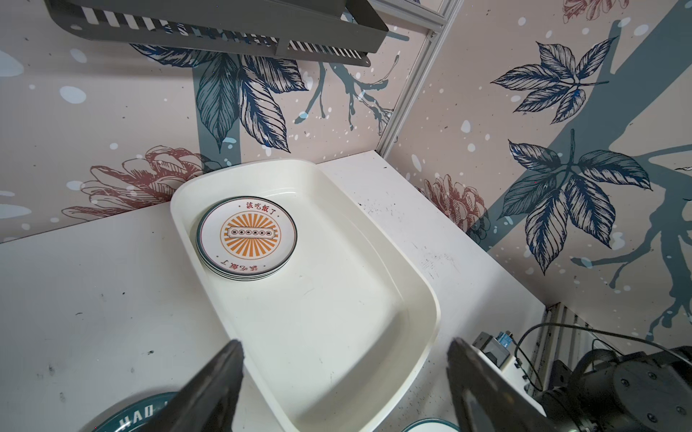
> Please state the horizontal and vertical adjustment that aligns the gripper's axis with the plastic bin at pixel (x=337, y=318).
9 mm left, then 283 mm down
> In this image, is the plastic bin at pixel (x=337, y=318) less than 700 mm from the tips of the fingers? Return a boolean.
true
